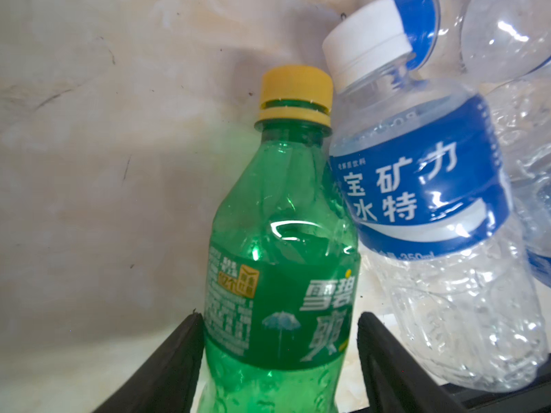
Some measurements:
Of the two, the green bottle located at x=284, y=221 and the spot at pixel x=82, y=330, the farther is the spot at pixel x=82, y=330.
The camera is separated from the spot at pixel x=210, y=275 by 8.4 cm.
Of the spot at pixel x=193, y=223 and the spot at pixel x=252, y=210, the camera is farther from the spot at pixel x=193, y=223.
